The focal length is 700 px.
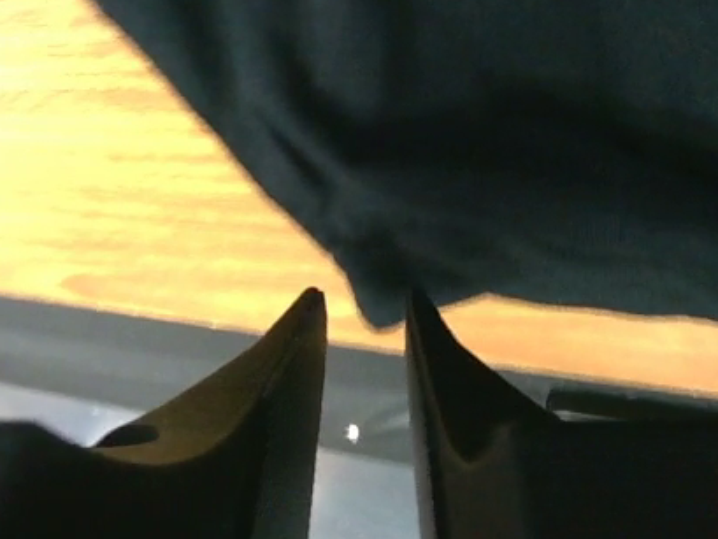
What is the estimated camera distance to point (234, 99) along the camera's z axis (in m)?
0.134

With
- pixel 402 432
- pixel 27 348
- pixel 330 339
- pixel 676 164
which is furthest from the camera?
pixel 27 348

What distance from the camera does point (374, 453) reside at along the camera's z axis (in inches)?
12.76

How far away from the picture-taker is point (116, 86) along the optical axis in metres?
0.146

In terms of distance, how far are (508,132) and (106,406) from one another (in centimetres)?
34.8

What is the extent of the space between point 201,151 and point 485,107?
0.071 meters

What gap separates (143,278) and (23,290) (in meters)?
0.073

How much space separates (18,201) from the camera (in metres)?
0.207

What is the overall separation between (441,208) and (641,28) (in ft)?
0.163

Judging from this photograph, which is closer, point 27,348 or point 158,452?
point 158,452

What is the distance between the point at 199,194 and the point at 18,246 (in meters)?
0.097

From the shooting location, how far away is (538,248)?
0.138 m

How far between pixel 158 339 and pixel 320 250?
0.126m

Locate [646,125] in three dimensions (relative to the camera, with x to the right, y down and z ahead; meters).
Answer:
(0.048, -0.024, 0.112)

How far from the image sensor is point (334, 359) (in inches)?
9.74

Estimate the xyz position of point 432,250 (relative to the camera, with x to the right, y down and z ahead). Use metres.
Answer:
(0.017, -0.004, 0.155)

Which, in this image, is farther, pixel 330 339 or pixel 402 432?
pixel 402 432

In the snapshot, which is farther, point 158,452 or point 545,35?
point 545,35

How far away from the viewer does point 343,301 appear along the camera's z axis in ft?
0.675

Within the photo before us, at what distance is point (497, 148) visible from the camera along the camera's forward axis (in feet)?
0.405

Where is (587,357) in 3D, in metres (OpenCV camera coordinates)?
(0.065, 0.025, 0.197)

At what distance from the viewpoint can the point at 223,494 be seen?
73mm

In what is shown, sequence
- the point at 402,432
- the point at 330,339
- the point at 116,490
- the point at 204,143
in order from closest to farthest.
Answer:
the point at 116,490
the point at 204,143
the point at 330,339
the point at 402,432
